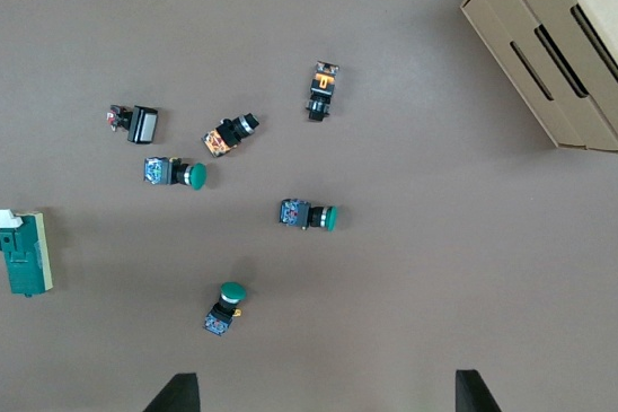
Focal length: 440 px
TCP approach distance the cardboard box at 598,32 (metres): 0.221
lateral and vertical fingertip move to the cardboard box at 598,32 (metres): right 0.216, then up 0.193
